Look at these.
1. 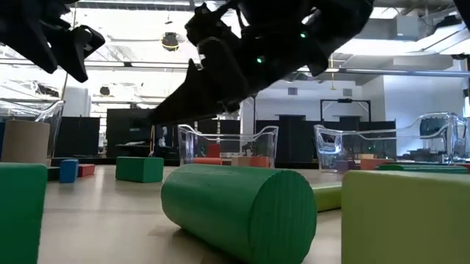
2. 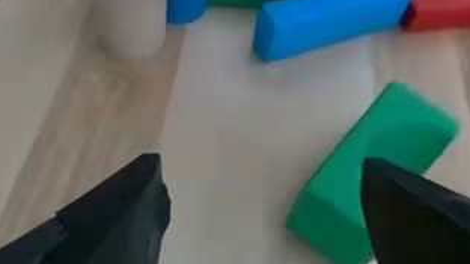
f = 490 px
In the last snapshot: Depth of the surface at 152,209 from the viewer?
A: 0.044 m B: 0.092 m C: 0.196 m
B

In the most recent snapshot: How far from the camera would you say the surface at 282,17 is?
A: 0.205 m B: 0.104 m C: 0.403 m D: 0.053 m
A

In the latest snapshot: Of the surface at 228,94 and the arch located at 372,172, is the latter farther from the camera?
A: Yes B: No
B

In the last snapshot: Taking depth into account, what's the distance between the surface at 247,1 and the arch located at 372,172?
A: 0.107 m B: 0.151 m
B

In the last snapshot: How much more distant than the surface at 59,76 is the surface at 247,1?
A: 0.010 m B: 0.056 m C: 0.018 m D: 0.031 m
D

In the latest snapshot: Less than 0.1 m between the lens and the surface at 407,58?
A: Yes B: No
B

